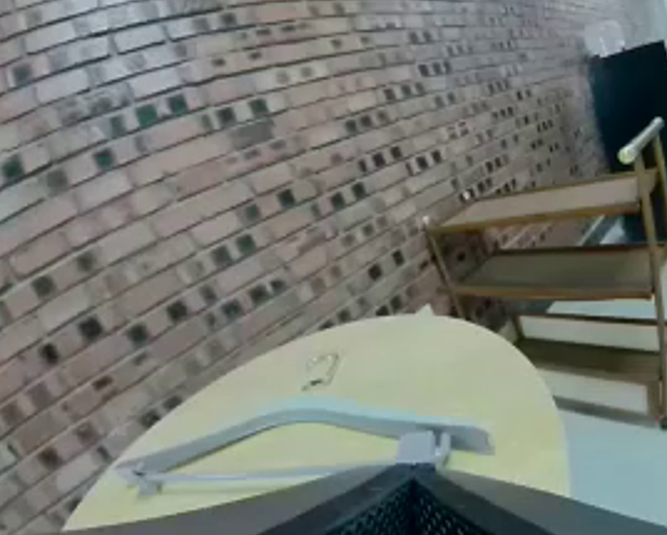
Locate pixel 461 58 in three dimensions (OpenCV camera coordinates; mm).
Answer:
(488, -854, 1356)

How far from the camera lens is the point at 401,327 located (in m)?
0.562

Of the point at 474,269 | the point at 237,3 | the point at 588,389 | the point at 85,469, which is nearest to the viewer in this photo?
the point at 85,469

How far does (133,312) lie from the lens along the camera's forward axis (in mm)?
816

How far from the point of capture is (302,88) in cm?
102.0

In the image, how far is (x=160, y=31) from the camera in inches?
32.49

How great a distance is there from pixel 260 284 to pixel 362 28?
0.869 metres

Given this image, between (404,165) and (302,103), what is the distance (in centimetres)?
38.9

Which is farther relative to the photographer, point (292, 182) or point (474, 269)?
point (474, 269)

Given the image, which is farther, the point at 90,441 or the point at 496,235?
the point at 496,235

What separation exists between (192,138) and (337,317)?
598 millimetres

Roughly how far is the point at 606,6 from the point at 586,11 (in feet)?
2.151

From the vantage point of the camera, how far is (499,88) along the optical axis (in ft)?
4.867

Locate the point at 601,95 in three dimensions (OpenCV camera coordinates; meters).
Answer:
(1.281, -0.875, 1.478)

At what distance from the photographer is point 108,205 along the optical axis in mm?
790

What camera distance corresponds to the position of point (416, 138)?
4.048 feet

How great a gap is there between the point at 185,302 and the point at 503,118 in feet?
4.762

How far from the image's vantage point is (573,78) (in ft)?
6.215

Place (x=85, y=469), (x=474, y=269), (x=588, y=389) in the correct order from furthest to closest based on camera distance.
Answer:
1. (x=474, y=269)
2. (x=588, y=389)
3. (x=85, y=469)

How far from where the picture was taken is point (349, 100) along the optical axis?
109.5 centimetres

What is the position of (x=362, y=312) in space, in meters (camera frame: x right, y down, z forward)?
(0.083, 0.133, 1.117)

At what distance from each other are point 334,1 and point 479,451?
1.270m

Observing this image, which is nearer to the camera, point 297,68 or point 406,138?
point 297,68
